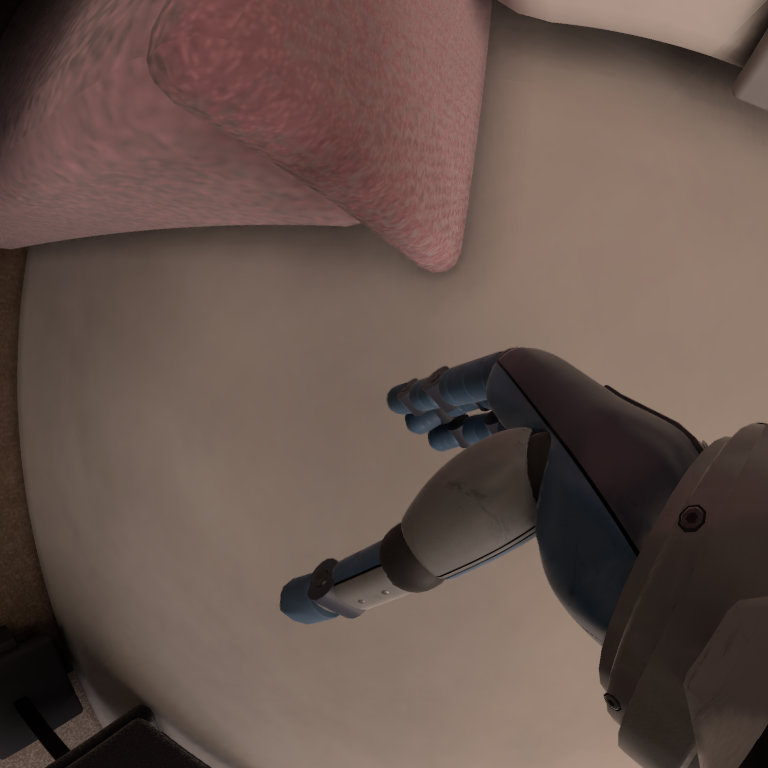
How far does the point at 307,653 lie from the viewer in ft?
1.319

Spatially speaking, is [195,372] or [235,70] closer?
[235,70]

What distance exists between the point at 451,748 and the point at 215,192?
2.044 feet

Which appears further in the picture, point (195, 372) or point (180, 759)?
point (180, 759)

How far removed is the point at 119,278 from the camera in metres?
0.470

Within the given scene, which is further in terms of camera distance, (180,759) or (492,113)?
(180,759)

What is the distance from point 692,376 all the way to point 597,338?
3.50 inches

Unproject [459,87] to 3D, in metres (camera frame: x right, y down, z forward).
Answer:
(0.051, -0.199, 0.212)

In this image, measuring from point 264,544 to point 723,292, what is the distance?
0.509m

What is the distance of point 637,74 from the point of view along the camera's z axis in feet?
0.767

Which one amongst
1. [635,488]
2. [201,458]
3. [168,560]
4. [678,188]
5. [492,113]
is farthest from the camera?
[168,560]

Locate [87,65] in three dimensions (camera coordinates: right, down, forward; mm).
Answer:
(-141, -152, 108)

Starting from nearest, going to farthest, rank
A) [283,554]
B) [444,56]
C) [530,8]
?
[444,56], [530,8], [283,554]

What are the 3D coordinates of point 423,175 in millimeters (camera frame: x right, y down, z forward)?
(20, -107, 184)

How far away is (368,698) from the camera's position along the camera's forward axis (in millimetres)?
379

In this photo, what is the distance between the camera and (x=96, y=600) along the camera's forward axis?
605mm

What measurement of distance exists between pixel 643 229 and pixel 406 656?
0.464 metres

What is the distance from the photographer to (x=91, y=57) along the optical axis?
10.5 cm

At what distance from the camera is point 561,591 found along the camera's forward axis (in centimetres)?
6.0

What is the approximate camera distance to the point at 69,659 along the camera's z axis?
788 millimetres

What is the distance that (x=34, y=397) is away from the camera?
0.620 metres

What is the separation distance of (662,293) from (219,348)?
0.426 meters

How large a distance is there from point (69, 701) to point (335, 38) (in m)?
1.576
